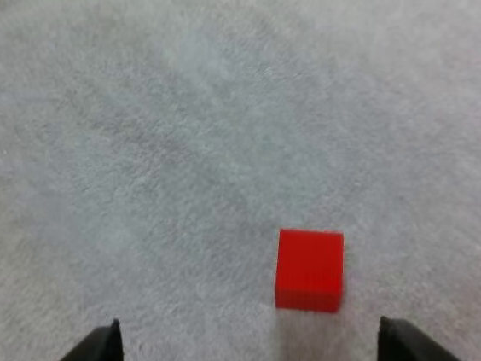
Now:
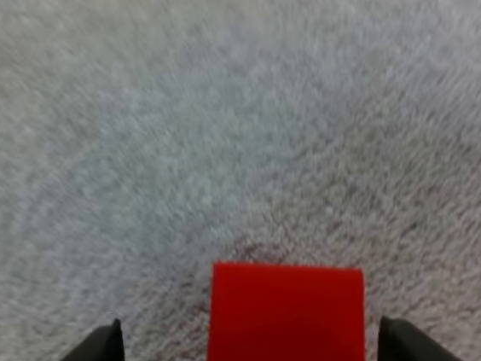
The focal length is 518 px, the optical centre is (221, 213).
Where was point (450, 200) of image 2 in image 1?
[389, 219]
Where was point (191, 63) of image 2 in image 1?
[263, 154]
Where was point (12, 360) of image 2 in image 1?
[177, 280]
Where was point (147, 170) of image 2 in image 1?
[241, 200]
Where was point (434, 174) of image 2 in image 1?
[381, 207]
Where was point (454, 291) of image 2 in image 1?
[390, 259]
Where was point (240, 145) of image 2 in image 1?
[287, 191]
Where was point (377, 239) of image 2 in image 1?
[353, 235]
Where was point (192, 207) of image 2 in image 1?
[263, 217]
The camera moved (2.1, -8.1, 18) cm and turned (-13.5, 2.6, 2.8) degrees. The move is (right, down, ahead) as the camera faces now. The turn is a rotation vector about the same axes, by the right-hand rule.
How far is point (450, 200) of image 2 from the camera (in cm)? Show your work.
Same point in image 1: (389, 219)
Lens distortion: small
Without the rotation = (389, 219) rotated by (13.5, -2.6, -2.8) degrees = (365, 88)
Parallax in y = 88 - 200 = -112 px
Pixels from centre = 88 - 213 = -125 px
Depth = (focal length * move down - pixels from centre * move ahead) / parallax = (518 * (-8.1) - (-125) * 18) / (-112) = (-4195.8 - (-2250)) / (-112) = -1945.8 / (-112) = 17.4 cm
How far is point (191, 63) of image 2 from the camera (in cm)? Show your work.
Same point in image 1: (263, 154)
Lens distortion: small
Without the rotation = (263, 154) rotated by (13.5, -2.6, -2.8) degrees = (235, 23)
Parallax in x = 235 - 191 = 44 px
Pixels from centre = 235 - 221 = 14 px
Depth = (focal length * move right - pixels from centre * move ahead) / parallax = (518 * 2.1 - 14 * 18) / 44 = (1087.8 - 252) / 44 = 835.8 / 44 = 19.0 cm
